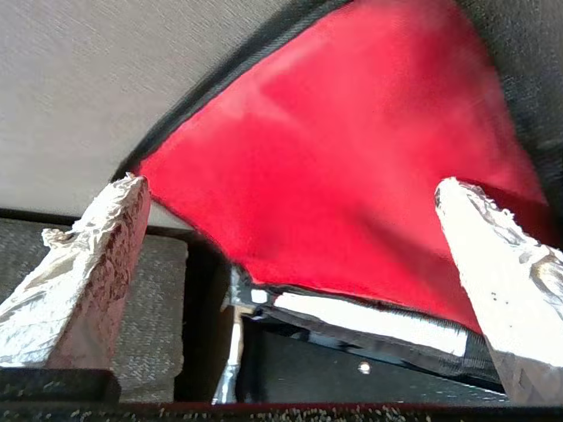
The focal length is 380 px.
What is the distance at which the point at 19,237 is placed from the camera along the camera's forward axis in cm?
51.1

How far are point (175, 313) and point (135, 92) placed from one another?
0.479 metres

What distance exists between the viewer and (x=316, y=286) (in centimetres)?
27.6

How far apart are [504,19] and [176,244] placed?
57.6 centimetres

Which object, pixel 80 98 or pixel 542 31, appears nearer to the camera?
pixel 542 31

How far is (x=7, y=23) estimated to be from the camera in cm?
16.3

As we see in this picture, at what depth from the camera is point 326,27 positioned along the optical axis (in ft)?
0.546

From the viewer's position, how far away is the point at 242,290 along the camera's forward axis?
1.127 feet

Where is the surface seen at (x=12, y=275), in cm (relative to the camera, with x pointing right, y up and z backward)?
(-37.1, -8.9, -49.7)

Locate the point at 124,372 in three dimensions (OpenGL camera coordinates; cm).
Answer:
(-23.9, -24.6, -56.0)

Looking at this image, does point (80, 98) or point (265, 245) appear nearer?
point (80, 98)

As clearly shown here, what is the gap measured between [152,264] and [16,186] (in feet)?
0.812

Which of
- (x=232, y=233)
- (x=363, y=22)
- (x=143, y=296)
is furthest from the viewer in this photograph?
(x=143, y=296)

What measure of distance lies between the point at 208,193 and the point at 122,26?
141 millimetres

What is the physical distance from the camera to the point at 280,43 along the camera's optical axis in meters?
0.179

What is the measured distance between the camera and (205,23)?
0.165 metres

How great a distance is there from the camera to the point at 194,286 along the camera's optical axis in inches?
27.21

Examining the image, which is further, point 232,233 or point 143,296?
point 143,296

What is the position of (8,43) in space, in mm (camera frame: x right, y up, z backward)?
(-134, 82, -177)

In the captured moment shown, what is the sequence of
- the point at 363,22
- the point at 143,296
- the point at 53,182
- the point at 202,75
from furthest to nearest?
the point at 143,296, the point at 53,182, the point at 202,75, the point at 363,22

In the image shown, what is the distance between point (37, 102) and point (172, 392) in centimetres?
54.8

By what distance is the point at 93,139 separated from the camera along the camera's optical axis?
0.288 m

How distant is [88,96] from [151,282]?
43.6cm
